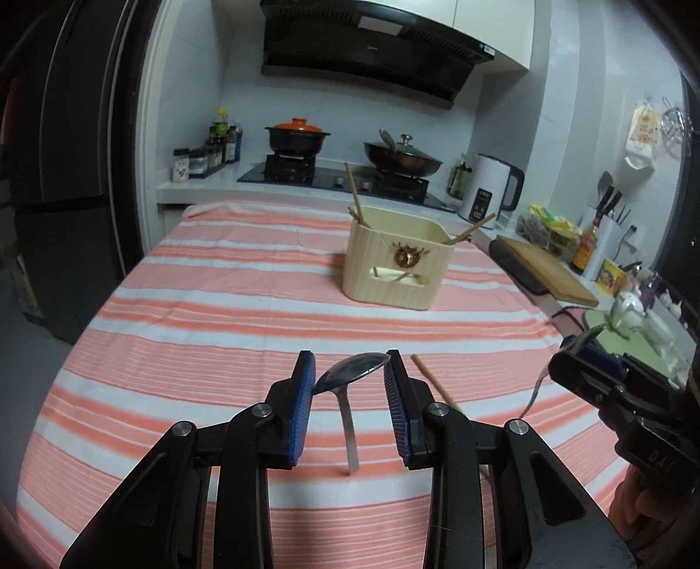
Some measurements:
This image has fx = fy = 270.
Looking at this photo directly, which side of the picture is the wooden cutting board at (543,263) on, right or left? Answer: right
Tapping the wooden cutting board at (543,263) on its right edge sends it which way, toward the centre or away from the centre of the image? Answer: toward the centre
